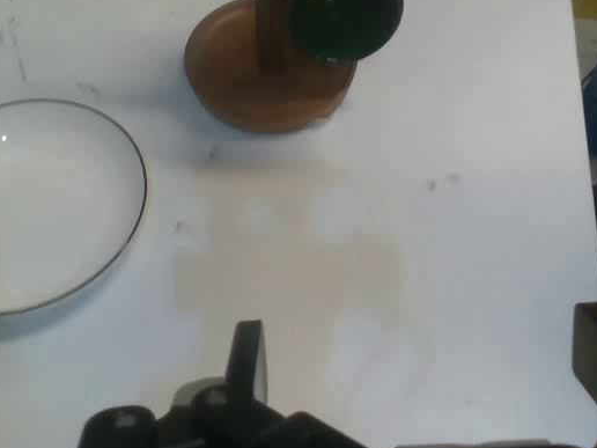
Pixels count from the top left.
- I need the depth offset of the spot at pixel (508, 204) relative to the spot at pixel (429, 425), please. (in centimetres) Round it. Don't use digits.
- nine centimetres
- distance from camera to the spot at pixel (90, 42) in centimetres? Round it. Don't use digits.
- sixty-three centimetres
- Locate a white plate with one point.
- (22, 206)
